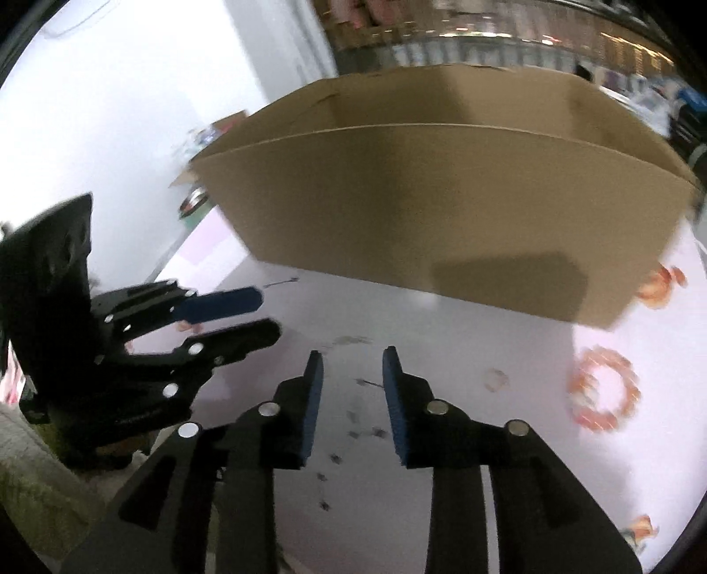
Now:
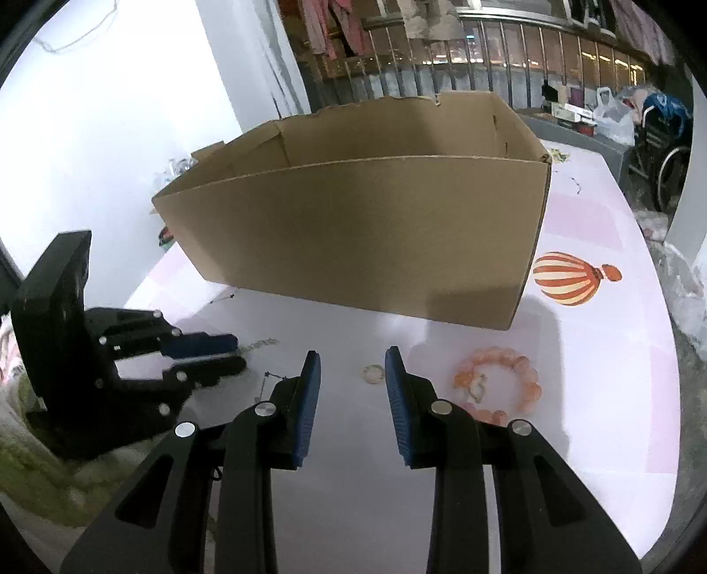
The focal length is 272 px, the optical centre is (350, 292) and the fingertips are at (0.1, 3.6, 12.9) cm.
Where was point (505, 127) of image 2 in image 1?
[597, 114]
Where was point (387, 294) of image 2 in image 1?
[466, 279]
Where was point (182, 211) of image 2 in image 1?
[227, 174]
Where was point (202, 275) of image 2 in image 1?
[251, 252]
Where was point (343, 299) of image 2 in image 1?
[415, 282]
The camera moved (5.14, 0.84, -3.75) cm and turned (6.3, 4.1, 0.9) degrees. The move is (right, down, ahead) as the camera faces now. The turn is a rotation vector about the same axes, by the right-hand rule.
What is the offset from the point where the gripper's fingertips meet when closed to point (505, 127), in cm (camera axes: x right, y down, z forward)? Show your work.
Same point in image 1: (597, 114)
Lens distortion: too large to triangulate
Depth ≈ 16.3 cm
Right of the camera ≈ 12.6 cm
Down from the camera ≈ -13.3 cm
Offset = (right, down, depth) - fingertips = (12.6, -13.3, 16.3) - (0.1, 3.6, 12.9) = (12.5, -16.9, 3.4) cm
Between the fingers? no
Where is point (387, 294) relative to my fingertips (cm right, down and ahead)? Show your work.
Same point in image 1: (466, 279)
Lens distortion: too large to triangulate
Depth ≈ 16.9 cm
Right of the camera = (x - centre x) × depth / focal length = (387 - 350) × 16.9 / 272 = 2.3 cm
Down from the camera = (y - centre y) × depth / focal length = (294 - 292) × 16.9 / 272 = 0.1 cm
Offset = (right, down, depth) - fingertips = (2.3, 0.1, 16.9) - (0.1, 3.6, 12.9) = (2.2, -3.5, 4.0) cm
Between the fingers? no
